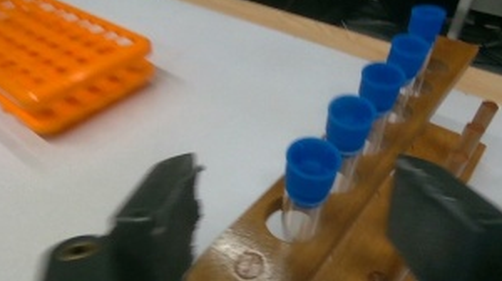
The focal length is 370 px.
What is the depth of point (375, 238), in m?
0.217
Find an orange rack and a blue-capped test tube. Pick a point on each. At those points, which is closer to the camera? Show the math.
Orange rack: pixel (49, 57), depth ≈ 31.6 cm
Blue-capped test tube: pixel (313, 154), depth ≈ 9.5 cm
Comparison: 9.5 < 31.6
Closer: blue-capped test tube
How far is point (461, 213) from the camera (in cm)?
6.8
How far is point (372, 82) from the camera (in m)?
0.147
